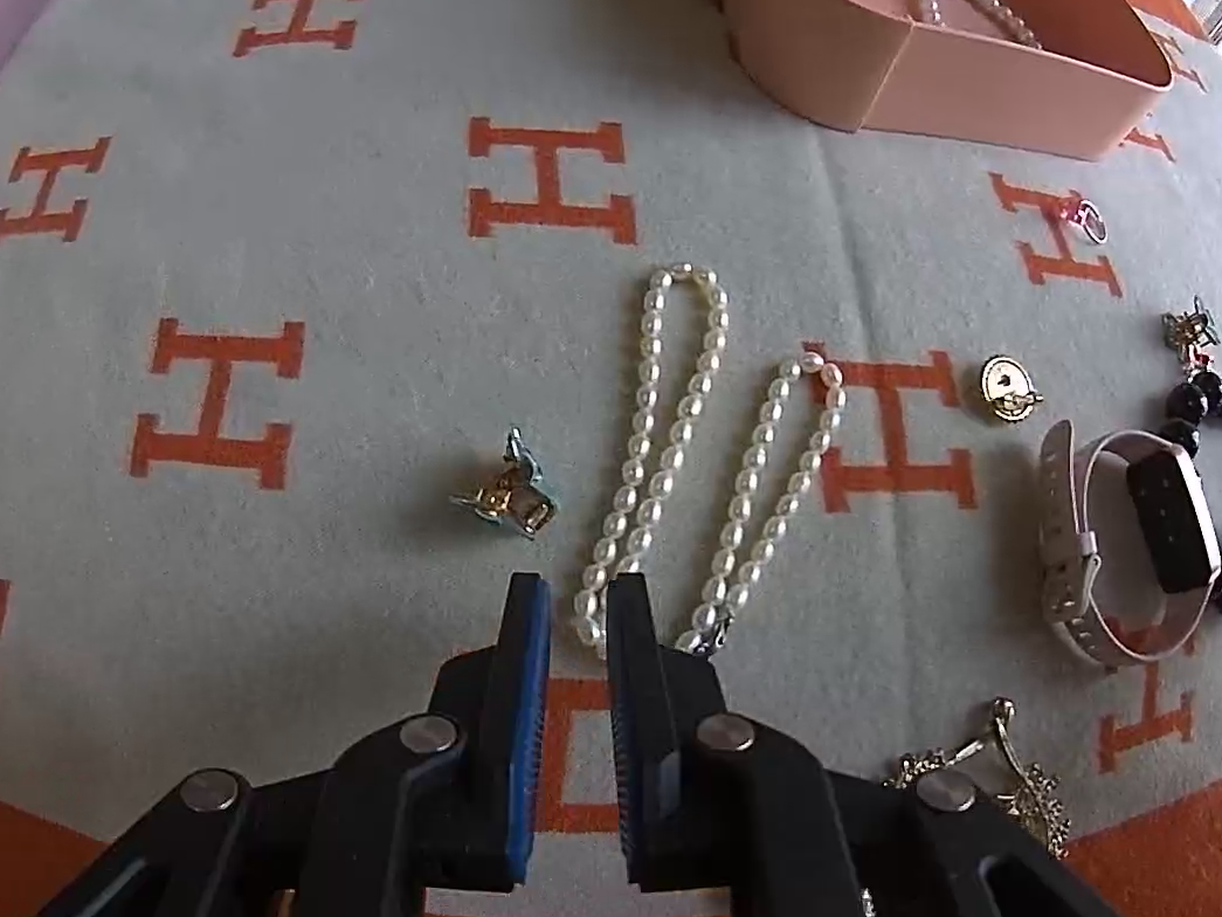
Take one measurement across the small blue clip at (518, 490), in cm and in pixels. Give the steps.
Physical size ≈ 1.5 cm
Opposite edges: (497, 474), (553, 518)
Size in the image = √((553 - 497)² + (518 - 474)²) = 71 px
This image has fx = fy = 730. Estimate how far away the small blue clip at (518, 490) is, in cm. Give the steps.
Depth = focal length · physical size / size in the image = 730 · 1.5 / 71 = 15.4 cm
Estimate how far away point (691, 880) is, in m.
0.066
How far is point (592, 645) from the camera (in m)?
0.150
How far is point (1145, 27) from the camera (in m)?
0.197
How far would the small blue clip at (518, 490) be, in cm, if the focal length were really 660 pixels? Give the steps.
Depth = focal length · physical size / size in the image = 660 · 1.5 / 71 = 13.9 cm
